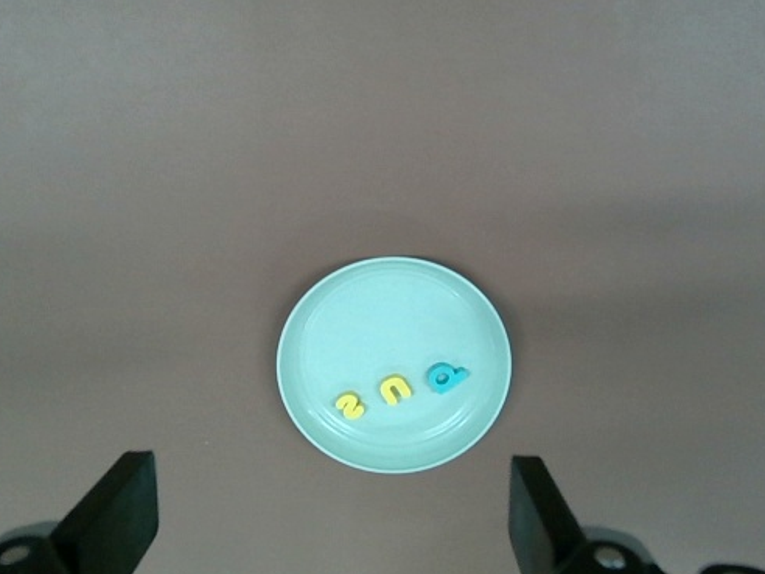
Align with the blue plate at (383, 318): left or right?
right

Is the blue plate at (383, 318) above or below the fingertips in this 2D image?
above

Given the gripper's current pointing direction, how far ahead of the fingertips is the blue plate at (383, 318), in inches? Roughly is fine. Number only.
14

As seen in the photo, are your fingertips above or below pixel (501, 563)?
above

